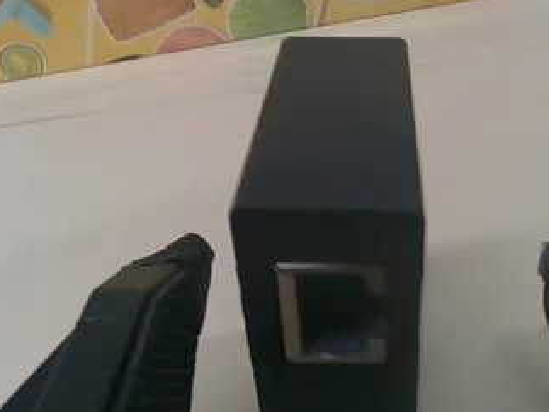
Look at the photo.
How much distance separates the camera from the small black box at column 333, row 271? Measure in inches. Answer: 3.0 in
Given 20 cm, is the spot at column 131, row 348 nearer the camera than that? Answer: Yep
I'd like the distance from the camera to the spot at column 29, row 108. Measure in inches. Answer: 9.5 in
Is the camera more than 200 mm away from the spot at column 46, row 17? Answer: Yep
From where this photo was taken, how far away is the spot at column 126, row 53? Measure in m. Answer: 0.262 m
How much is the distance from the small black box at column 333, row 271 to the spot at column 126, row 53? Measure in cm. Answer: 20.6 cm
